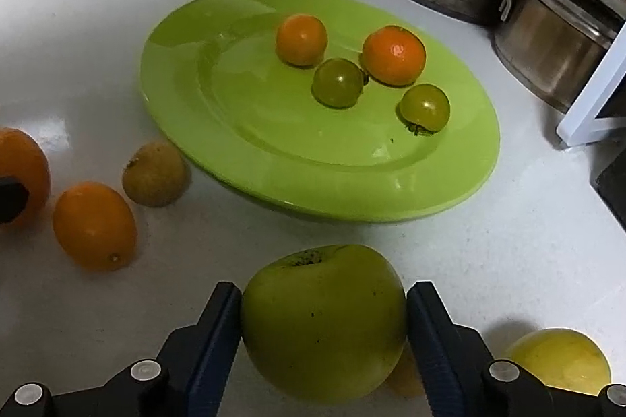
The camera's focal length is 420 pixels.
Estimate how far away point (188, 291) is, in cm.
15.0
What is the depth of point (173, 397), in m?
0.071
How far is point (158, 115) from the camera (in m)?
0.181
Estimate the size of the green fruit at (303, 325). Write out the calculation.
Actual size ≈ 4.5 cm
Edge pixels: (242, 330), (406, 319)
Apparent size = √((406 - 242)² + (330 - 319)²) = 164 px
